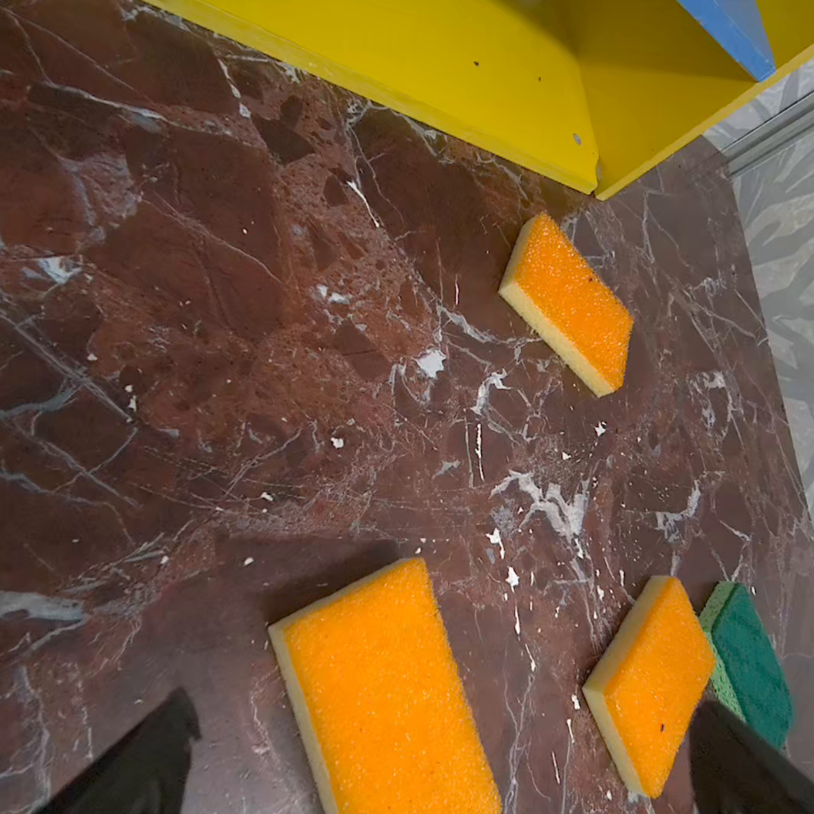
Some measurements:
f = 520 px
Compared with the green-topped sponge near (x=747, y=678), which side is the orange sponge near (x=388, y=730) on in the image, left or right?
left
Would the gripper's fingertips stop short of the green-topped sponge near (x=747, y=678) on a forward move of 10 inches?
No.
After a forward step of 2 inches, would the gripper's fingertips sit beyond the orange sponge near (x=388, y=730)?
No.
